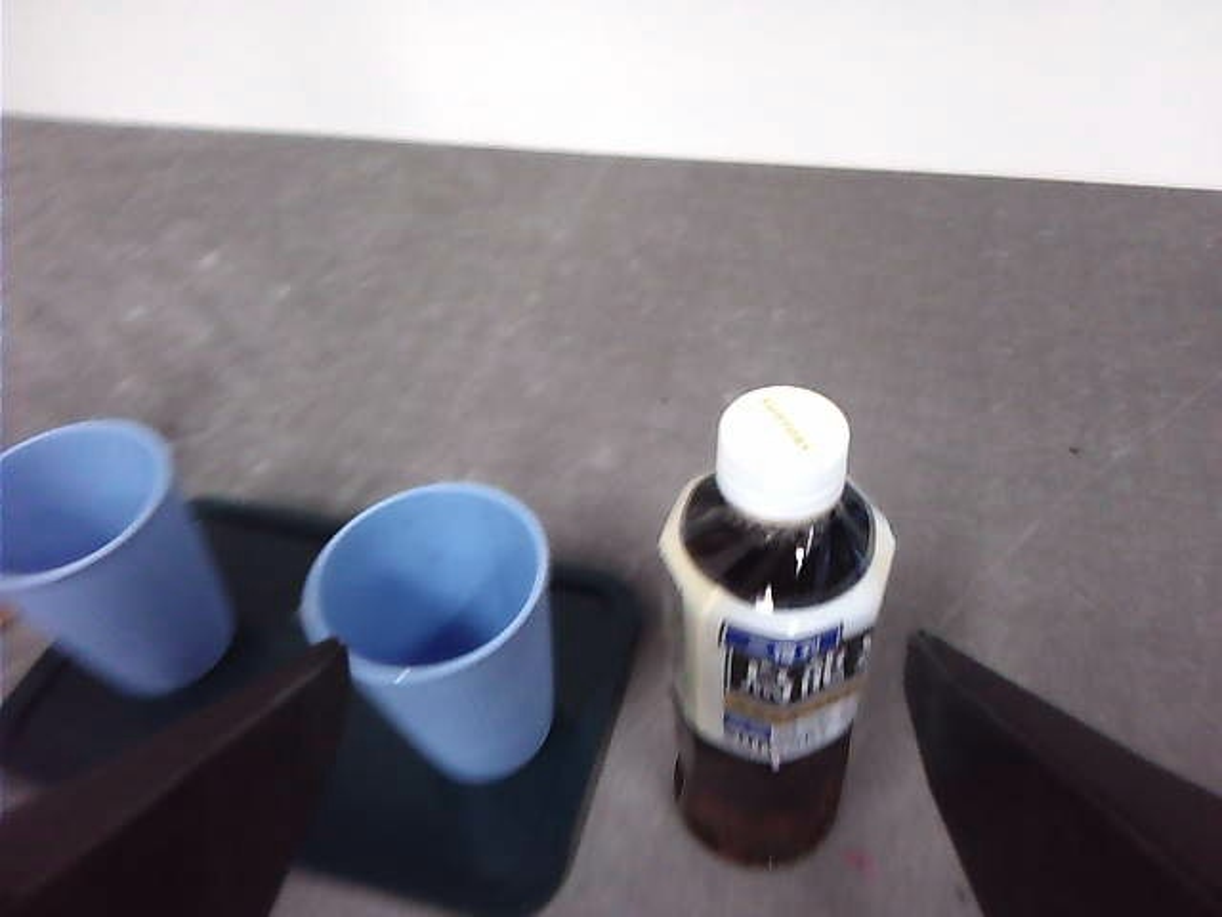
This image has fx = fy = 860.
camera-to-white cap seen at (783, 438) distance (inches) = 7.7
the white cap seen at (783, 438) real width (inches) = 1.2
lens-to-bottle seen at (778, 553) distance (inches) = 8.2
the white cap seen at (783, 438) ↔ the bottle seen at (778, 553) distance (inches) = 1.2
